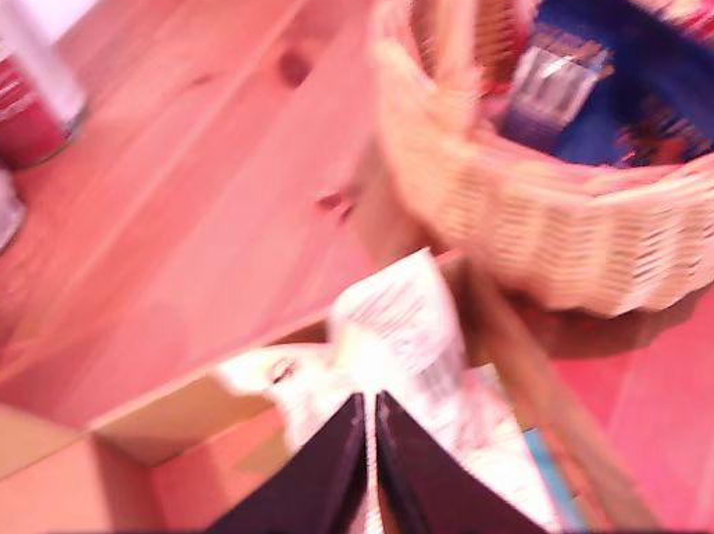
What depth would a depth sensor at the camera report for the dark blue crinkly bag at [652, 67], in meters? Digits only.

0.279

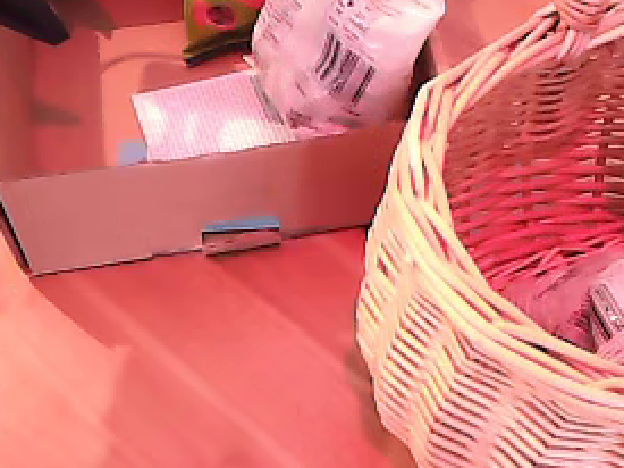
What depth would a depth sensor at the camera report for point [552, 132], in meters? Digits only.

0.407

